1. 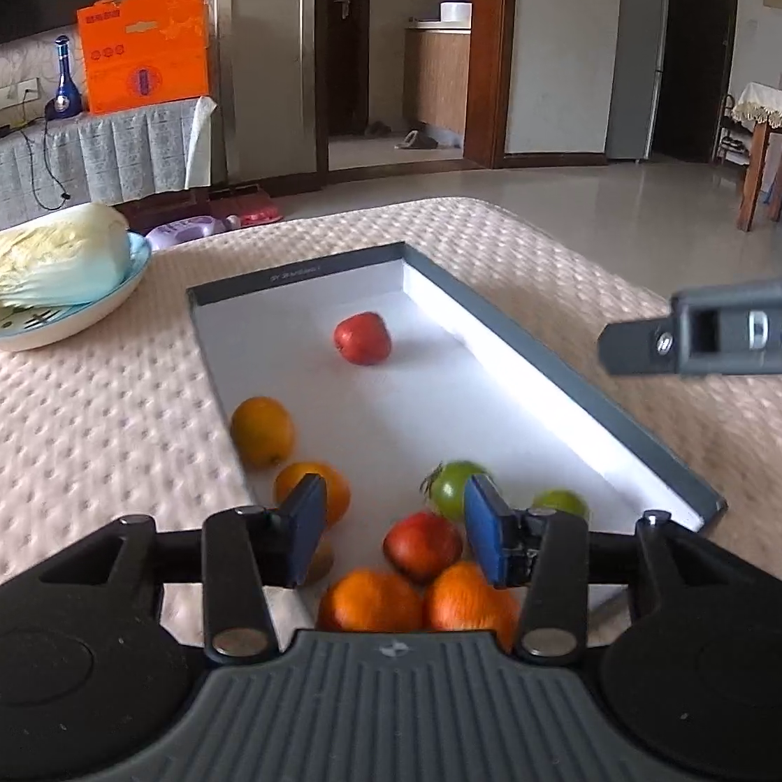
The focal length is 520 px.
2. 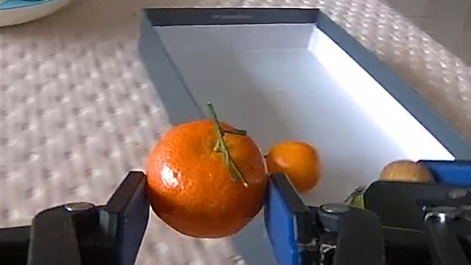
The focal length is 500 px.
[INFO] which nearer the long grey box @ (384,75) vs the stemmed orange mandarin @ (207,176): The stemmed orange mandarin.
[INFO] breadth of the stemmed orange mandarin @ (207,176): 37 millimeters.
